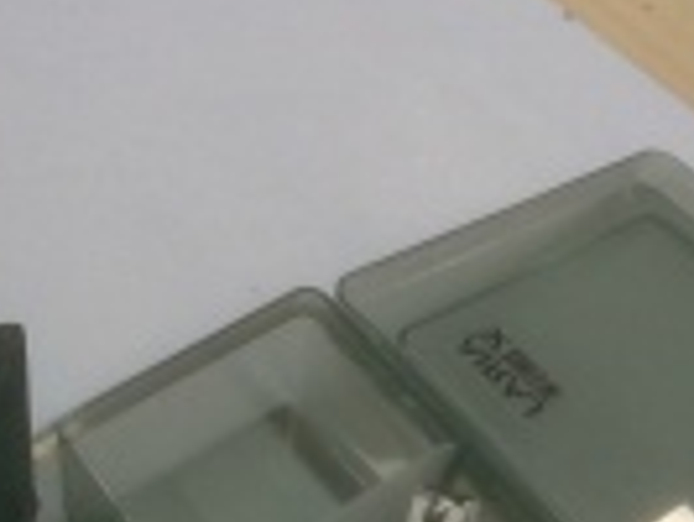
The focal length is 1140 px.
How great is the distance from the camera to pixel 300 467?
0.858ft

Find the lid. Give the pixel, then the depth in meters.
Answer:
(633, 383), 0.284 meters

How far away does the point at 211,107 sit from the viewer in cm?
34.0

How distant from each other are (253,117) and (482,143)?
6.9 cm

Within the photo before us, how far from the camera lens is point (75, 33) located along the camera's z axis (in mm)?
351

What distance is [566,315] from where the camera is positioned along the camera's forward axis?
0.290 m

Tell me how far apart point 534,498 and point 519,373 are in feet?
0.193

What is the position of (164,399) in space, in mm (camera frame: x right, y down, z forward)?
(-38, 29, 233)

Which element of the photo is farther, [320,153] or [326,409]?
[320,153]

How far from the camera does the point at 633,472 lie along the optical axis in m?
0.271

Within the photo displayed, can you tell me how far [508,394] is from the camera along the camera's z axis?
0.273m

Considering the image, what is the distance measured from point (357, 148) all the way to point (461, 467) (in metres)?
0.133

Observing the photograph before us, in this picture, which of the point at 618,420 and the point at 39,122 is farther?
the point at 39,122

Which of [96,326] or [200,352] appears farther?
[96,326]

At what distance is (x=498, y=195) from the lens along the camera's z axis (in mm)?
334

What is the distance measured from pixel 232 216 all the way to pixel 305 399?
0.067 meters

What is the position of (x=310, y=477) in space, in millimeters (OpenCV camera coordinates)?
(-9, 50, 261)

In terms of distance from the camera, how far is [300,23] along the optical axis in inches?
14.56
